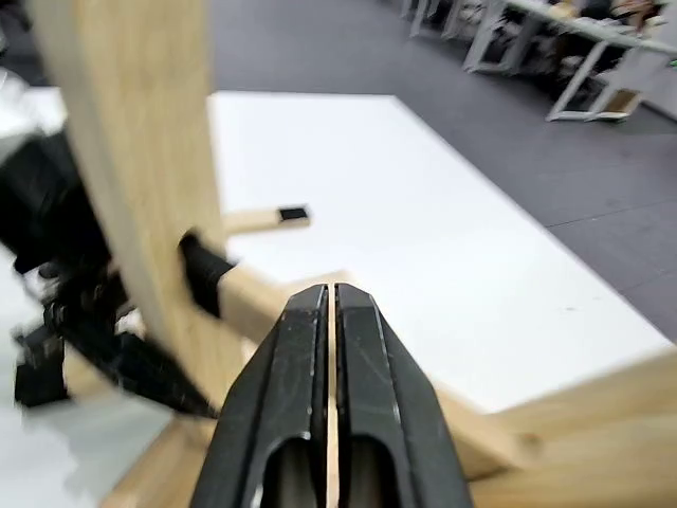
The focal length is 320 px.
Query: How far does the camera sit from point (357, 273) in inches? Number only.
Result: 12.6
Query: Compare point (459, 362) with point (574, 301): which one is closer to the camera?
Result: point (459, 362)
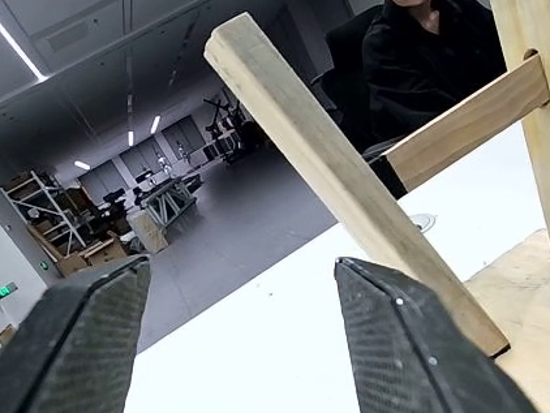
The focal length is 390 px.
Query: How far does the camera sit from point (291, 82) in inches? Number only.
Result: 7.6
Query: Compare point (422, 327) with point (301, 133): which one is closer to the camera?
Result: point (422, 327)
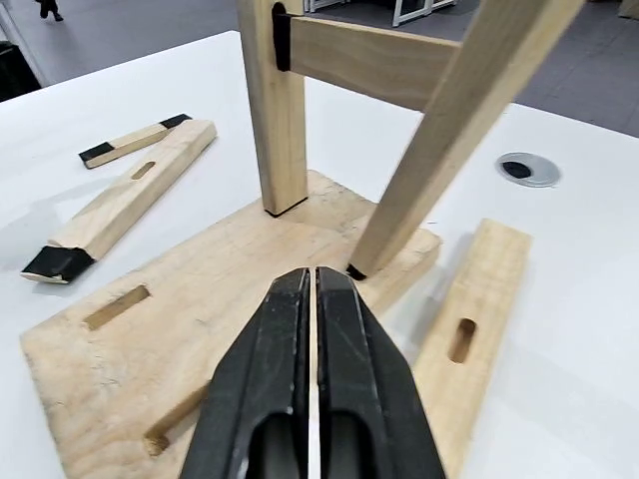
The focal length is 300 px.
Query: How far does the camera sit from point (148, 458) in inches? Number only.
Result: 5.3
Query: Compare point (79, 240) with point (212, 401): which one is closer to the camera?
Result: point (212, 401)
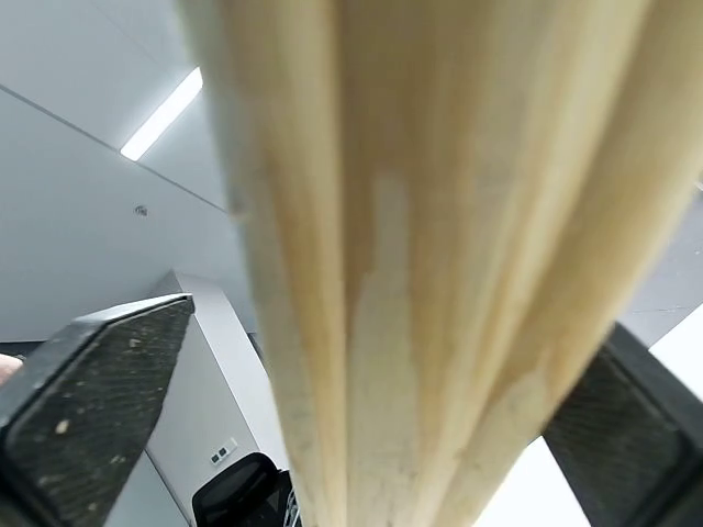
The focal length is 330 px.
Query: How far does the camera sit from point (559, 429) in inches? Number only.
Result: 2.7
